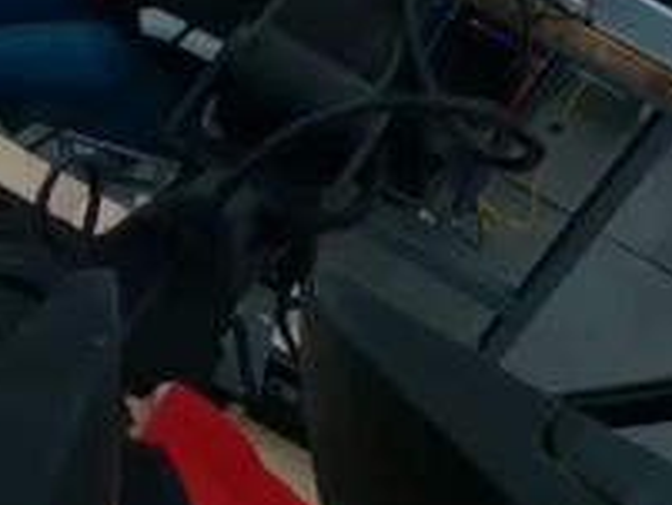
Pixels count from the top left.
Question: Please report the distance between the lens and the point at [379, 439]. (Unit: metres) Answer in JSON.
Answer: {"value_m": 0.086}

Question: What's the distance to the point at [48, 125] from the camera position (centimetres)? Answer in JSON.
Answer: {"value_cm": 182.9}

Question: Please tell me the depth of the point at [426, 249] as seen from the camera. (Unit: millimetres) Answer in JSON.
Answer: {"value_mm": 2961}

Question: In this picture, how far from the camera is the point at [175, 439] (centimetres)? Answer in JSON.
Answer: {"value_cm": 65.0}

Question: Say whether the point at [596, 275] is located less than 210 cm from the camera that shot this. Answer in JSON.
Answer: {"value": false}

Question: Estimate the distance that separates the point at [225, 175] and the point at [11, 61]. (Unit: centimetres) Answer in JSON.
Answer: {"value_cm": 145.8}

